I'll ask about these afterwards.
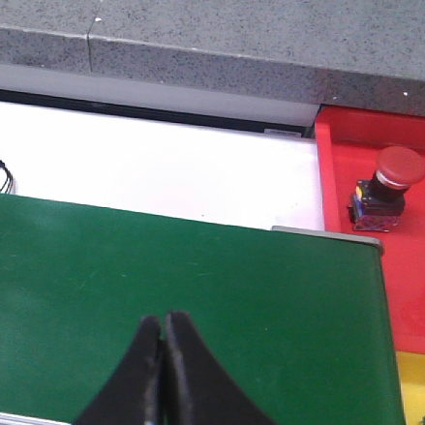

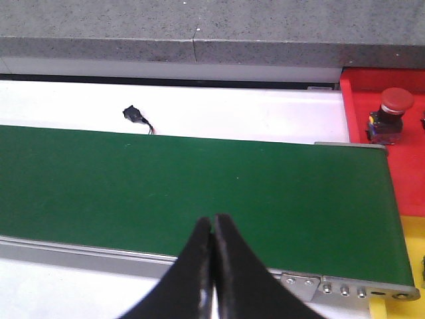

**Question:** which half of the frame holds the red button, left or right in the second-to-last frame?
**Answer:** Right

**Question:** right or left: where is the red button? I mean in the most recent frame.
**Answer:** Right

